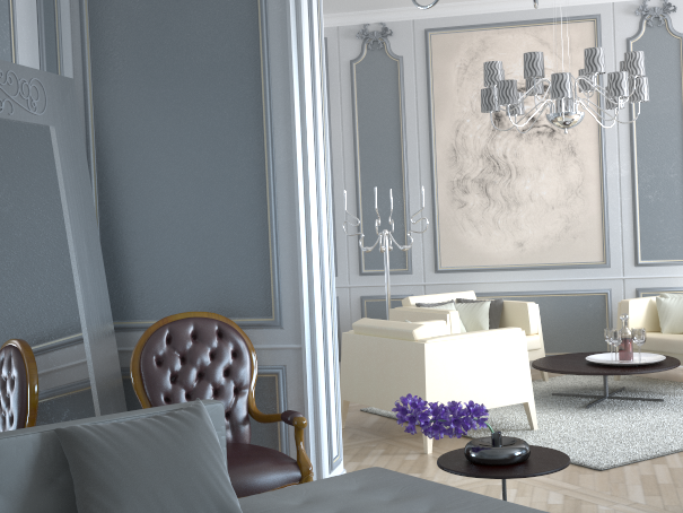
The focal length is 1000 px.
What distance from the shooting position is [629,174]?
7.21m

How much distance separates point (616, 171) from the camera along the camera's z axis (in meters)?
7.23

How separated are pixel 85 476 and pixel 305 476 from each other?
4.26 feet

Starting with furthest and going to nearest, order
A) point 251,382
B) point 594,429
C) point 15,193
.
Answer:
point 594,429 → point 251,382 → point 15,193

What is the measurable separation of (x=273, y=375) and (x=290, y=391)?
0.09 metres

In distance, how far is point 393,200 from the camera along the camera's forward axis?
7.63m

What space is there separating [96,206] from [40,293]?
66 cm

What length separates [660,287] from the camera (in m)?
7.20

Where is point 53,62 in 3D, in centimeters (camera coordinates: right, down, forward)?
(-116, -78, 407)

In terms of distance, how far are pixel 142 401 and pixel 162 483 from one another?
135 cm

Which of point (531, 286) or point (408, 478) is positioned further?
point (531, 286)

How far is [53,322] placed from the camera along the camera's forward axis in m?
3.73

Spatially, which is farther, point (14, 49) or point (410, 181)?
point (410, 181)

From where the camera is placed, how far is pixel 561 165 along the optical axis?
7.32m

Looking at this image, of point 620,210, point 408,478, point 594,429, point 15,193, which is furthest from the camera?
point 620,210

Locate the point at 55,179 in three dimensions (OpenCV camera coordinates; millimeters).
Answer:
(-1103, -299, 3898)

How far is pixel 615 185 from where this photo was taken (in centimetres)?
723

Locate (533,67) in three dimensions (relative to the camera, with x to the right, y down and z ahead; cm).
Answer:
(107, -106, 555)

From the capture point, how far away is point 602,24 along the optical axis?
7.21 m

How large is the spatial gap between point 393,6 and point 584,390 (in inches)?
123

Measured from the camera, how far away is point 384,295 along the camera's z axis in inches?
303

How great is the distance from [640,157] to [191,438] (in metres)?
5.40

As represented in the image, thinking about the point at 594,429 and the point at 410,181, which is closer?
the point at 594,429
